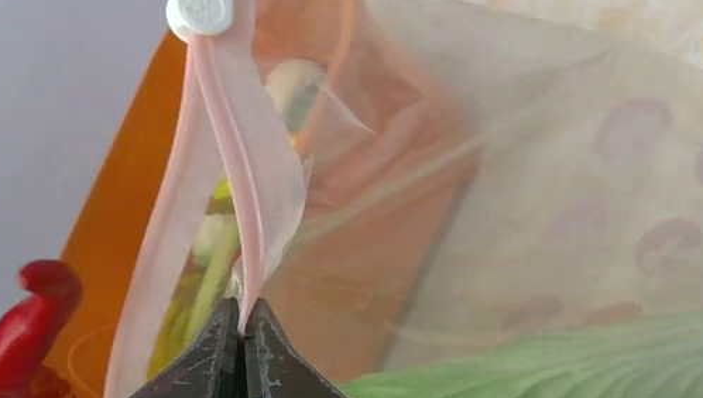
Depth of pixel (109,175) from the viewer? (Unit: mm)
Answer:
552 mm
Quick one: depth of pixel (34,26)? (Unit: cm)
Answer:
67 cm
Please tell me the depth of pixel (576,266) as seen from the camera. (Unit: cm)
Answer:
38 cm
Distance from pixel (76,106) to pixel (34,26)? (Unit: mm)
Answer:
103 mm
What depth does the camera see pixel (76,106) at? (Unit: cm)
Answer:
71 cm
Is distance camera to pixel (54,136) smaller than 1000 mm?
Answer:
yes
